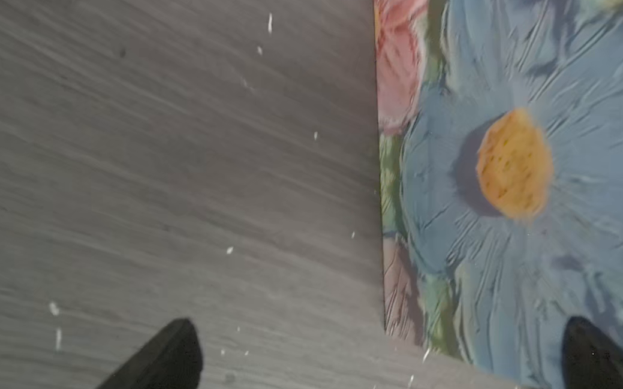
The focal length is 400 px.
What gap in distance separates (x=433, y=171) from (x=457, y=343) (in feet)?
0.24

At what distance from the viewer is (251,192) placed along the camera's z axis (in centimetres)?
21.4

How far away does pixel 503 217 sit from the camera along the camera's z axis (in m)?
0.16

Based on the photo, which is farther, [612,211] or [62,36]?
[62,36]

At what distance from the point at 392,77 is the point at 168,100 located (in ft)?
0.41

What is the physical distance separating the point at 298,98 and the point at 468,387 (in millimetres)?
195

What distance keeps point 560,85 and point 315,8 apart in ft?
0.51

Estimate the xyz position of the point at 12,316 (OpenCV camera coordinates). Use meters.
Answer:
(-0.111, 0.040, 0.178)

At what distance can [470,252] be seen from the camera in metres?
0.18

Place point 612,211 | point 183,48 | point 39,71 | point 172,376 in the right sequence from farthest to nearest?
point 183,48, point 39,71, point 612,211, point 172,376

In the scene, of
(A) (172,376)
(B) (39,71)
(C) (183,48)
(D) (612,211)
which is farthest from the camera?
(C) (183,48)

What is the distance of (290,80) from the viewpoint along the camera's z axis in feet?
0.75

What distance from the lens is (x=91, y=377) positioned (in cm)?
18.7

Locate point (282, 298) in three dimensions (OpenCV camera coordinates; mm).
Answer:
(-12, 47, 216)

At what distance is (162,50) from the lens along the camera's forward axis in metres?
0.20

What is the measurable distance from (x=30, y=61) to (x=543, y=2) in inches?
8.46

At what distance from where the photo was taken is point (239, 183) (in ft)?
0.69

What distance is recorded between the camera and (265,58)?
22.3 centimetres

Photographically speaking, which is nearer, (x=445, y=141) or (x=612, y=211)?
(x=612, y=211)

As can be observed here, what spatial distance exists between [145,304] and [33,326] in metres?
0.04

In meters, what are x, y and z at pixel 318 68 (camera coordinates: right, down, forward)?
(0.005, -0.071, 0.235)

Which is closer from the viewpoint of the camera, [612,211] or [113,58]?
[612,211]

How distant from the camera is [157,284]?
0.642 ft
